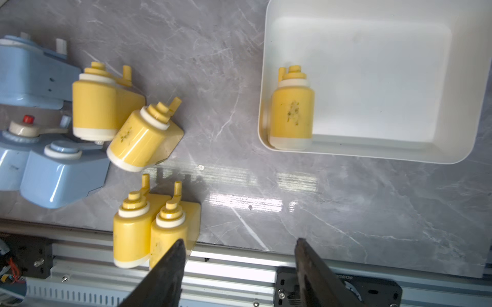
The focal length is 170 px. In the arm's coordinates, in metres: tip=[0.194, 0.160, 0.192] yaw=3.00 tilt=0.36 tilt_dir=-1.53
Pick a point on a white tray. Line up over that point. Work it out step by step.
White tray: pixel (393, 60)
Going straight down, the gripper lands at: (249, 170)
Error right in the picture: about 0.203 m
Error up in the picture: about 0.155 m
Picture right, in the arm's axes = (cos(yaw), sin(yaw)) = (cos(3.00), sin(3.00)) = (-0.990, 0.141)
Picture up, in the arm's axes = (-sin(yaw), cos(yaw)) = (-0.141, -0.990)
Move = error right * picture right + error up * picture up = 0.203 * (-0.990, 0.141) + 0.155 * (-0.141, -0.990) = (-0.223, -0.125) m
Target = tip + move = (0.194, 0.160) + (-0.223, -0.125) = (-0.029, 0.035) m
Length of the move = sqrt((-0.223)^2 + (-0.125)^2) = 0.256 m
Lined up already (within 0.02 m)? 0.256 >= 0.02, so no
